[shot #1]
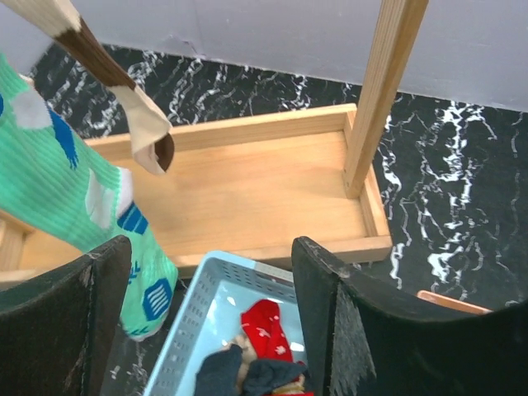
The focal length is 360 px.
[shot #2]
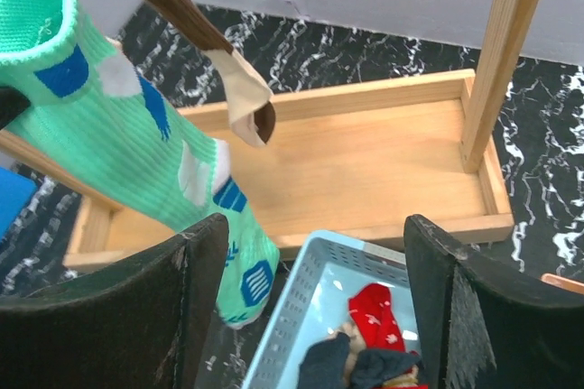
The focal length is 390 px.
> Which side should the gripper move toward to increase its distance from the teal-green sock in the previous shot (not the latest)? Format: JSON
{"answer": "right"}
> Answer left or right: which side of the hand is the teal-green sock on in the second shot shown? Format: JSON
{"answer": "left"}
